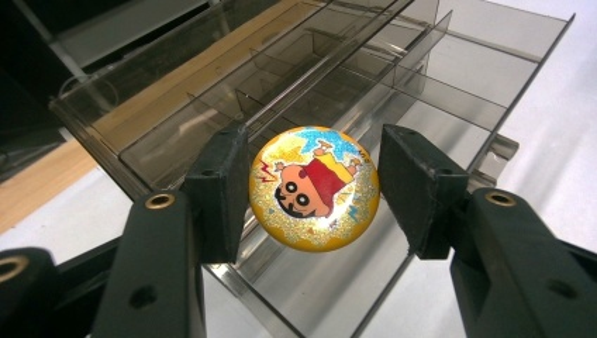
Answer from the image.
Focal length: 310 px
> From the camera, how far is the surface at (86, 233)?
about 24.5 centimeters
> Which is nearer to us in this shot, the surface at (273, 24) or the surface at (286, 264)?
the surface at (286, 264)
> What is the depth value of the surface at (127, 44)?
about 143.6 centimeters
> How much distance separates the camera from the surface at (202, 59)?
about 23.5 centimeters
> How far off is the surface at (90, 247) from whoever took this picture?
about 23.6 centimeters
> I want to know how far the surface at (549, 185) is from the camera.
about 21.1 centimeters
